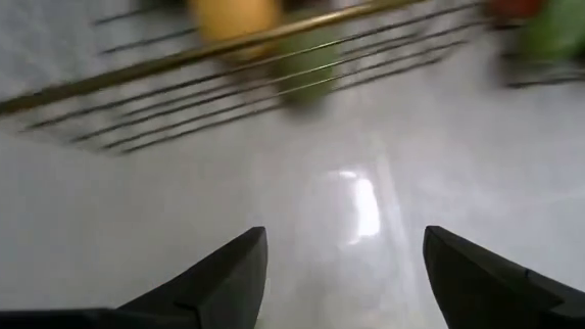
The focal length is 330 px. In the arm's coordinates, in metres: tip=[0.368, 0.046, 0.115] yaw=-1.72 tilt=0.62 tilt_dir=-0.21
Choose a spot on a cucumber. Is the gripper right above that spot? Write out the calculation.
Cucumber: at (573, 24)
Going straight down, the gripper lands at: (322, 259)
Gap right in the image ≈ 0.171 m
Gap up in the image ≈ 0.156 m
Image right, in the arm's axes = (cos(yaw), sin(yaw)) = (cos(-1.72), sin(-1.72)) = (-0.149, -0.989)
Image up, in the arm's axes = (-sin(yaw), cos(yaw)) = (0.989, -0.149)
Move = gap right × image right + gap up × image up = 0.171 × (-0.149, -0.989) + 0.156 × (0.989, -0.149) = (0.129, -0.192) m
New position = tip + move = (0.368, 0.046) + (0.129, -0.192) = (0.497, -0.146) m
Distance to move = √(0.129² + (-0.192)²) = 0.231 m
Lined up (within 0.02 m)? 0.231 ≥ 0.02, so no
